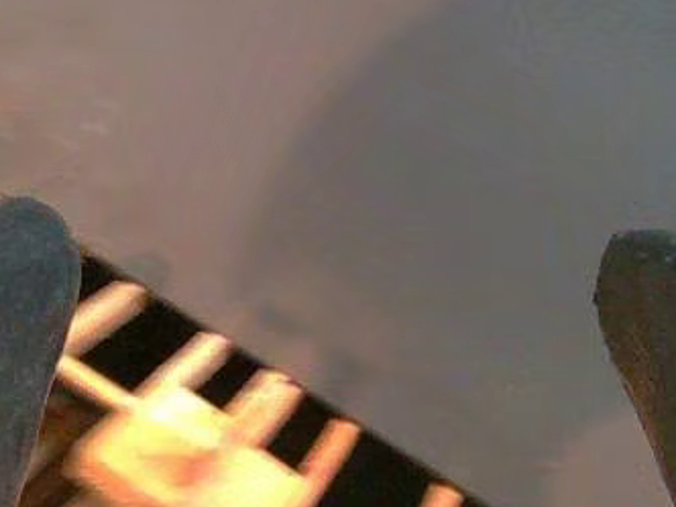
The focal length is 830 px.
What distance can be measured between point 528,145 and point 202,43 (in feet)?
0.395

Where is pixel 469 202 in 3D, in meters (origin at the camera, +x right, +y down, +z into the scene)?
(0.044, -0.017, 0.283)

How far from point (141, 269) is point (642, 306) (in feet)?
0.937

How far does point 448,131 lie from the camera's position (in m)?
0.274

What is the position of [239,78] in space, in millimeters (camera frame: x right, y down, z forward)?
(-36, -63, 295)

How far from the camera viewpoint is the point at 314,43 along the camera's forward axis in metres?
0.278

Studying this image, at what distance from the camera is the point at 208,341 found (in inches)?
13.98

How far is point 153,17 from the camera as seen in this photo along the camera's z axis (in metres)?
0.298

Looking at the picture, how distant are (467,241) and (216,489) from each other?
12.3 cm

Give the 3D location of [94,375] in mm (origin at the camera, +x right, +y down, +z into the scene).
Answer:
(-95, 48, 326)

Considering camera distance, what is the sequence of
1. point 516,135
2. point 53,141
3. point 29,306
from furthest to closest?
point 53,141
point 516,135
point 29,306

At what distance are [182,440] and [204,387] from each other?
0.166 ft

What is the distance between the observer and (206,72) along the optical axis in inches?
11.78

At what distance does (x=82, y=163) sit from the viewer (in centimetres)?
34.3

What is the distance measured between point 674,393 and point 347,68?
0.675ft

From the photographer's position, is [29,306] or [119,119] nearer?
[29,306]

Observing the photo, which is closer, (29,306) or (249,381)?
(29,306)

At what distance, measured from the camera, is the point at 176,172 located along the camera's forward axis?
32.5cm

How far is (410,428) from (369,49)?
150mm

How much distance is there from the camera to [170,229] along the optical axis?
340mm

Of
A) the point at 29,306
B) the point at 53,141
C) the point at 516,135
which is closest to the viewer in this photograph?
the point at 29,306

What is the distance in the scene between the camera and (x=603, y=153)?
259mm

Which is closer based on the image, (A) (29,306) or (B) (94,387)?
(A) (29,306)
